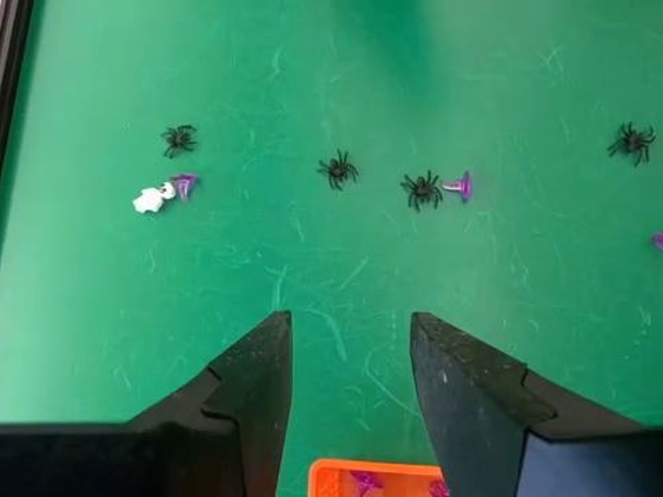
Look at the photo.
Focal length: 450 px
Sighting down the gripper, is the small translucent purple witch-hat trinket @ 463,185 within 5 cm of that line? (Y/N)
N

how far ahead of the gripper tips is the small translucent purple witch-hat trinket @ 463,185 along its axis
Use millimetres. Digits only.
242

